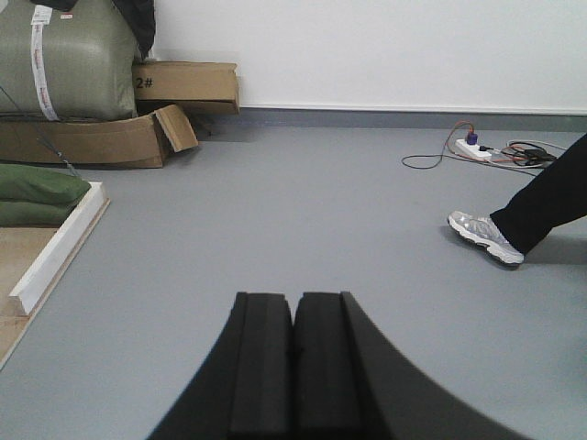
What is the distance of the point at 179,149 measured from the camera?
6.934ft

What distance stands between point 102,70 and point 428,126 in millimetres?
1736

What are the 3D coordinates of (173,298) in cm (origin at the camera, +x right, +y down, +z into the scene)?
(-36.6, 29.0, 141.0)

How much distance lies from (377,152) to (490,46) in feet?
2.61

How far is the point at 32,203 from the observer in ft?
5.45

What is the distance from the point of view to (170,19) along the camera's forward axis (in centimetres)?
232.6

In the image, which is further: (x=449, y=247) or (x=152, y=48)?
(x=152, y=48)

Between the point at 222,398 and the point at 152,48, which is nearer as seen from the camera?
the point at 222,398

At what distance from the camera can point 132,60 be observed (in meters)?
2.13

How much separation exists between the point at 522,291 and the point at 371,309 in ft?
1.66

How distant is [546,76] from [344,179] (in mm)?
1305

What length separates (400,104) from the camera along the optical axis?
2.57 m

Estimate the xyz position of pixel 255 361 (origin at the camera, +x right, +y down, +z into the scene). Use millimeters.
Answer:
(-8, 34, 99)

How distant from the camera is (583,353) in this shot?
1.25m

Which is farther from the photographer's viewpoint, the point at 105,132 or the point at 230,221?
the point at 105,132

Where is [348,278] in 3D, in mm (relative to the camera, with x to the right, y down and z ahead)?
(187, 243, 1501)

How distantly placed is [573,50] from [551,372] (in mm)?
1876

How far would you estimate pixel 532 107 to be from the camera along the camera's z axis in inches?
100.94

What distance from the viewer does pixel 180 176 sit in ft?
6.90

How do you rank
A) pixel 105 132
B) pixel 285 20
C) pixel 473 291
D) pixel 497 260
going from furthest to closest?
pixel 285 20, pixel 105 132, pixel 497 260, pixel 473 291

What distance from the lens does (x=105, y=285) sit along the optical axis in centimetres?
145.5

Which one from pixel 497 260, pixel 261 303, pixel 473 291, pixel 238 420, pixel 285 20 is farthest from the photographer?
pixel 285 20

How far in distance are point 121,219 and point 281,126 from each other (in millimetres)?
1158
